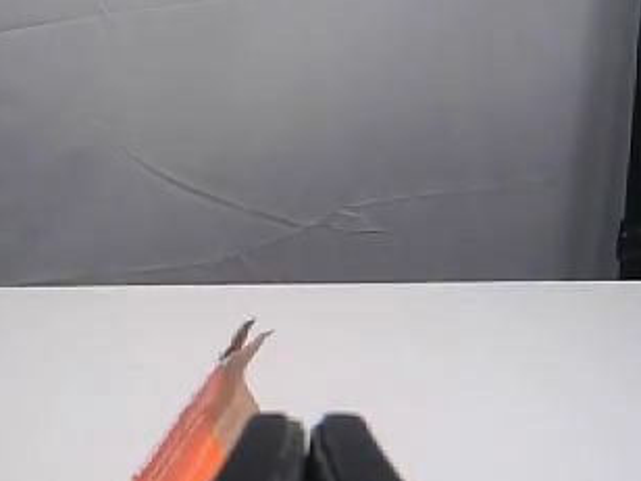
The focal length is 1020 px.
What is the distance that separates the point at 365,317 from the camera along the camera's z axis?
0.668 m

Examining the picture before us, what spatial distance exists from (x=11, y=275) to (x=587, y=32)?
23.63 inches

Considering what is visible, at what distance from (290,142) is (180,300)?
11.48 inches

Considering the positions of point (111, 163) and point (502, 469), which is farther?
point (111, 163)

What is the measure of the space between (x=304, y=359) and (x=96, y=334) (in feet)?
0.478

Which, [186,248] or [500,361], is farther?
[186,248]

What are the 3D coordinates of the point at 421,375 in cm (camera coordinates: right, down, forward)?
(5.8, 7.8, 59.2)

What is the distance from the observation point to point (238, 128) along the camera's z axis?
958 millimetres

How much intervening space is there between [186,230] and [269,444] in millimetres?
902

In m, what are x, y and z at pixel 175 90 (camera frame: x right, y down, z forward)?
(-0.134, -0.139, 0.949)

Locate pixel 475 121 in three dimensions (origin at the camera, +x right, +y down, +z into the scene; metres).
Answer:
(0.140, -0.108, 0.937)

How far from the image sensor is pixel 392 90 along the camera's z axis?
93.4cm

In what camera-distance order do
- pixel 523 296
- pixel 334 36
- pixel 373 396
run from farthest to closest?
1. pixel 334 36
2. pixel 523 296
3. pixel 373 396

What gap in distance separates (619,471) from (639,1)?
1.683 feet

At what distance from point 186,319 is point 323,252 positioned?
0.333 m

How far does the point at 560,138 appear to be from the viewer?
3.072 ft

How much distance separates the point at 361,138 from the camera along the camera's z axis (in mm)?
952

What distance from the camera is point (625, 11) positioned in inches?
34.90

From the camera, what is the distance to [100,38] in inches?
36.82

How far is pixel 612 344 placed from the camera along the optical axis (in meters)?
0.614

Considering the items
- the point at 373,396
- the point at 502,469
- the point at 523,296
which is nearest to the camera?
the point at 502,469

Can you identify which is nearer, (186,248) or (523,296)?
(523,296)

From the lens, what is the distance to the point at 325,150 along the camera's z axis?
0.960 meters
